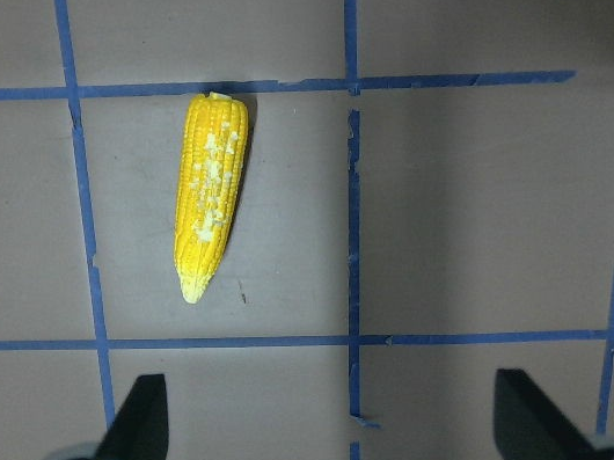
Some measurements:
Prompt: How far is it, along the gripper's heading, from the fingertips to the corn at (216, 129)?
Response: 10.6 inches.

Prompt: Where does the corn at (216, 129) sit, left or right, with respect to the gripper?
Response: Left.

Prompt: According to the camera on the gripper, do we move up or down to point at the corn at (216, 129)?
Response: Up.

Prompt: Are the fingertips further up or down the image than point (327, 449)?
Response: Up.

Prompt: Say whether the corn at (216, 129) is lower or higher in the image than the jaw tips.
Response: Higher.

